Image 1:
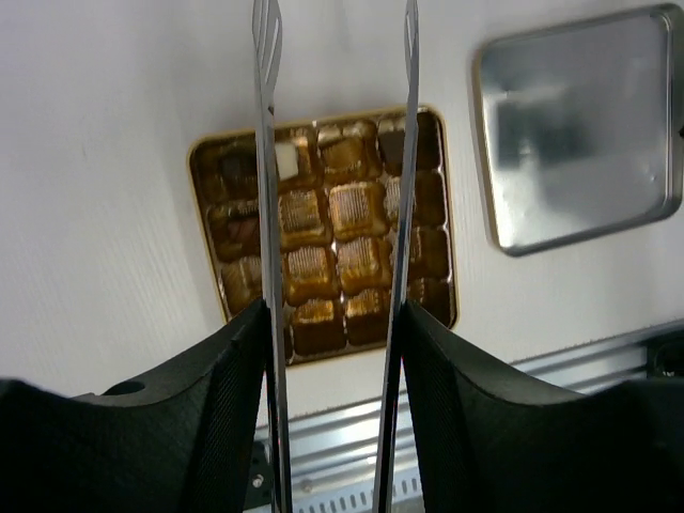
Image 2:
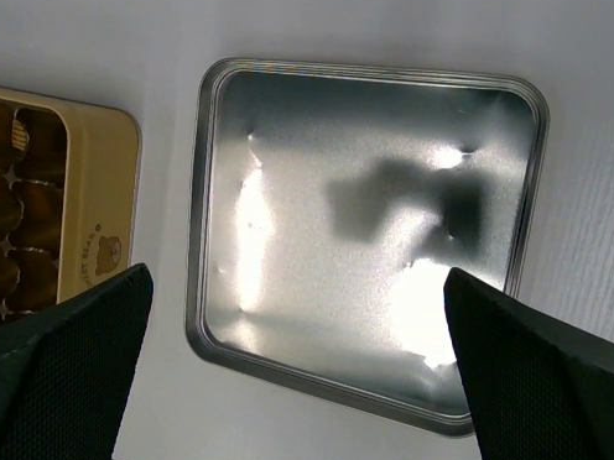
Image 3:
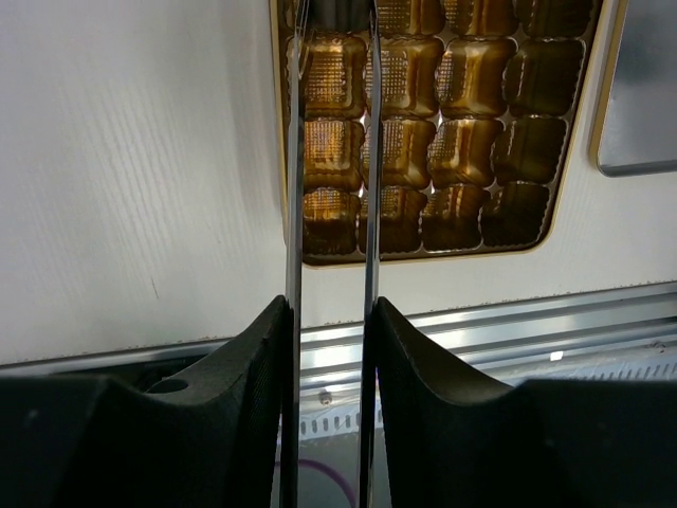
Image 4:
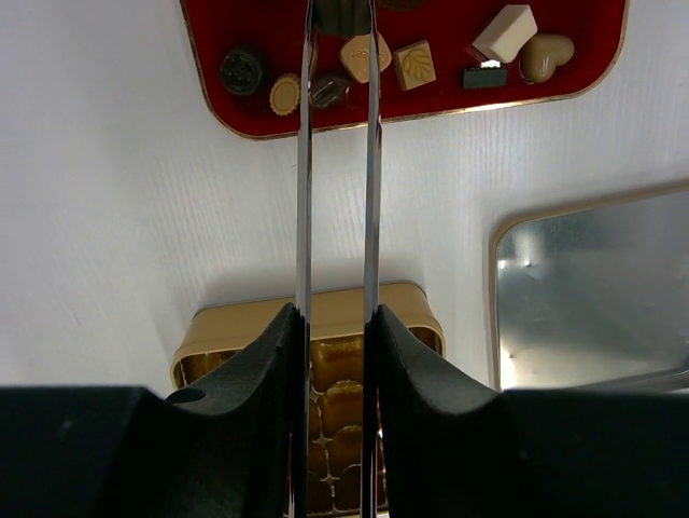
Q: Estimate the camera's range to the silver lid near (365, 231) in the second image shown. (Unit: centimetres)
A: 26.6 centimetres.
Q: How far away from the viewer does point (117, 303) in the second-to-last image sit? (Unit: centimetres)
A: 31.6 centimetres.
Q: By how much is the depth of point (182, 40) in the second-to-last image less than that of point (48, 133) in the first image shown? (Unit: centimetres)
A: 6.2 centimetres.
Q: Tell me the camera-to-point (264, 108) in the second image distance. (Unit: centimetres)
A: 27.7 centimetres.
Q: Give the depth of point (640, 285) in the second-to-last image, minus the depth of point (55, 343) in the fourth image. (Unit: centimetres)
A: 6.8 centimetres.
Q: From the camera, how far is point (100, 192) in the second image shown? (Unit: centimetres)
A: 28.9 centimetres.
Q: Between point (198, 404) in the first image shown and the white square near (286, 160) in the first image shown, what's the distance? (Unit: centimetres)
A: 25.9 centimetres.
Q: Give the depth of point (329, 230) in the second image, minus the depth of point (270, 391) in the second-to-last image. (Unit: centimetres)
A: 18.3 centimetres.
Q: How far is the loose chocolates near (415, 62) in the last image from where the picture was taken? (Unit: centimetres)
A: 23.7 centimetres.
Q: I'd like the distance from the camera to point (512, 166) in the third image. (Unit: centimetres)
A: 27.7 centimetres.
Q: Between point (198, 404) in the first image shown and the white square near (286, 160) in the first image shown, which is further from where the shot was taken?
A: The white square near (286, 160) in the first image shown.
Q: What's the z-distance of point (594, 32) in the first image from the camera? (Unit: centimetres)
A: 34.9 centimetres.
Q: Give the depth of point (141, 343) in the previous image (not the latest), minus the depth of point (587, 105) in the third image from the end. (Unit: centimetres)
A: 11.6 centimetres.
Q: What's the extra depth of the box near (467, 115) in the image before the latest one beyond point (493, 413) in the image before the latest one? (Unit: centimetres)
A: 20.4 centimetres.
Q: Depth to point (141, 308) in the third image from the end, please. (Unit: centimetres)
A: 14.0 centimetres.
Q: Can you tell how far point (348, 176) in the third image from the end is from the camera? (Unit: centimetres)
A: 26.5 centimetres.
